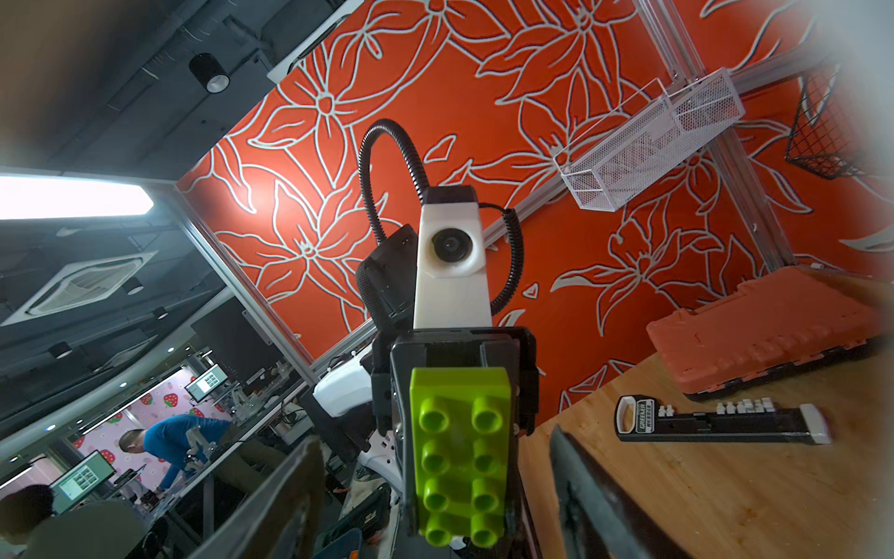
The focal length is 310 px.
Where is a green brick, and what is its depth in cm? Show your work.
Position in the image: (461, 402)
Edges: (414, 458), (507, 457)
Apparent size = √((507 - 414)² + (458 - 457)²) = 93 px
Actual size ≈ 2.9 cm
Depth = focal length · actual size / apparent size = 310 · 2.9 / 93 = 9.7 cm
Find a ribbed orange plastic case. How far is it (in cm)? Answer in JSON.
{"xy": [787, 323], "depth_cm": 51.2}
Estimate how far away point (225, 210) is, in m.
0.698
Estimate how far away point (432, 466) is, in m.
0.099
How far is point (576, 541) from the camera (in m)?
0.083
